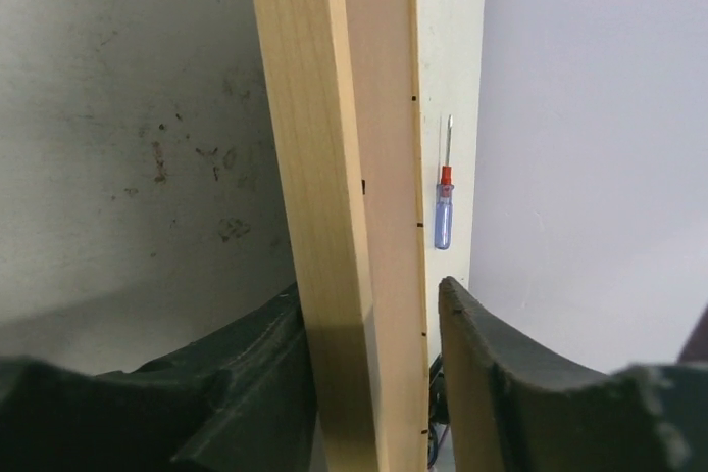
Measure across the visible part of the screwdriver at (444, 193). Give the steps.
Real size ≈ 16.4 cm
Endpoints: (442, 249), (447, 122)
Apparent size = sqrt((447 - 442)^2 + (249 - 122)^2) = 127 px
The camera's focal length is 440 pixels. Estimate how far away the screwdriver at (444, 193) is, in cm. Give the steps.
Depth = focal length * real size / apparent size = 440 * 16.4 / 127 = 56.8 cm
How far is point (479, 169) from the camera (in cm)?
84.1
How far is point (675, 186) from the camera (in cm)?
73.7
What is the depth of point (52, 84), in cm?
12.6
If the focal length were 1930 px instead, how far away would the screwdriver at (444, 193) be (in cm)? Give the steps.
Depth = focal length * real size / apparent size = 1930 * 16.4 / 127 = 249.2 cm
